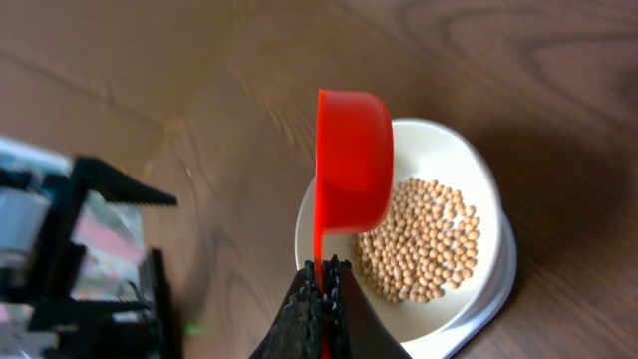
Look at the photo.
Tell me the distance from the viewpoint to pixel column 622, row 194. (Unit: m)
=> 0.230 m
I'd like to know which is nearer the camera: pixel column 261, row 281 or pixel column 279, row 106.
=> pixel column 261, row 281
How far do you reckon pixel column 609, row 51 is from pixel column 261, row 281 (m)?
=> 0.443 m
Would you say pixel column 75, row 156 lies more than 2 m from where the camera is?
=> no
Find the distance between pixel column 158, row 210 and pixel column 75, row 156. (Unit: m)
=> 0.324 m
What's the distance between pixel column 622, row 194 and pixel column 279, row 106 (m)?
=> 0.464 m
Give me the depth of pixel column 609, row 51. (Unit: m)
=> 0.265 m
